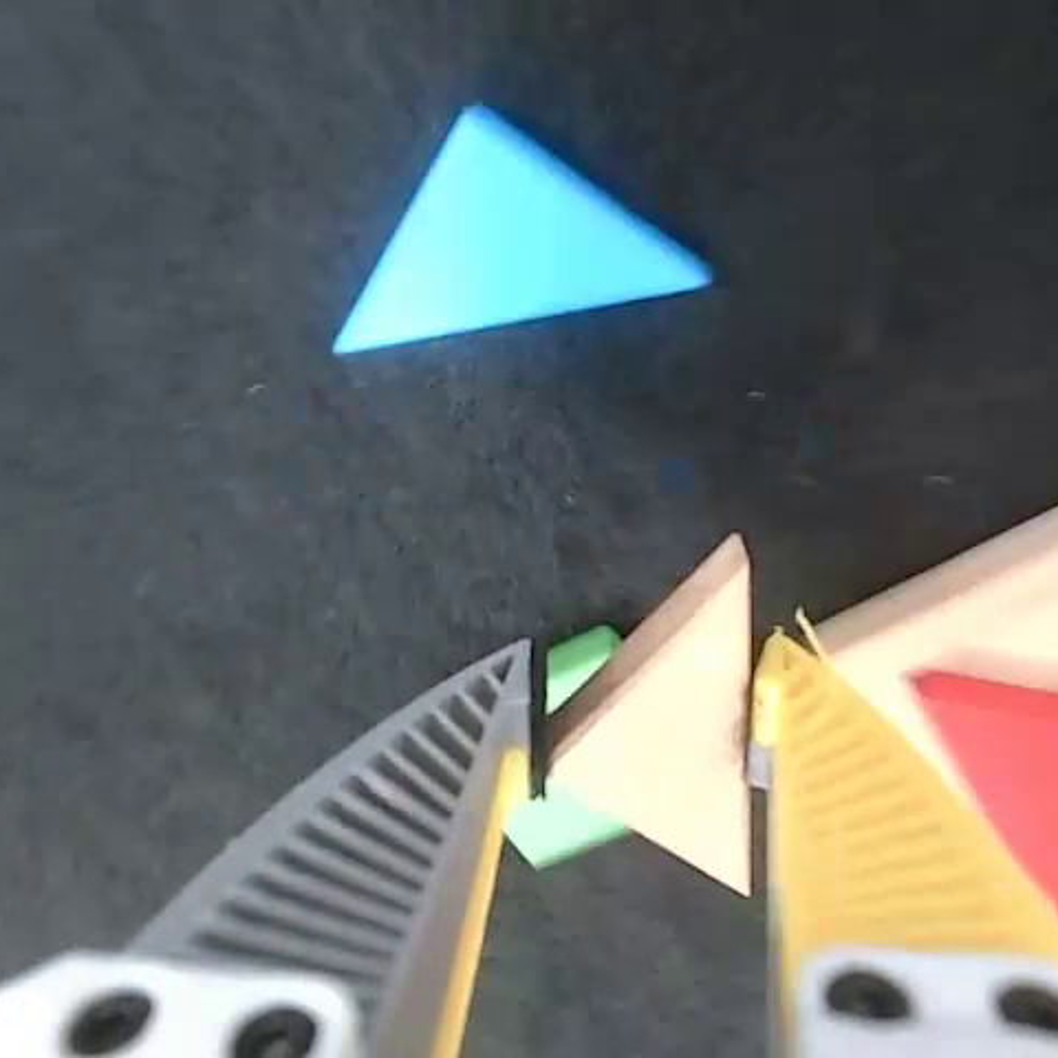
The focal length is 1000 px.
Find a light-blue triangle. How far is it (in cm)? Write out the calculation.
Pixel: (503, 241)
Endpoints: (484, 107), (523, 321)
Size in the image = sqrt((523 - 484)^2 + (321 - 107)^2) = 218 px
Real size: about 2.4 cm
Depth = focal length * real size / size in the image = 1000 * 2.4 / 218 = 11.0 cm
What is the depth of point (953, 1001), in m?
0.072
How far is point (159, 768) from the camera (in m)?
0.166
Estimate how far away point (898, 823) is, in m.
0.096
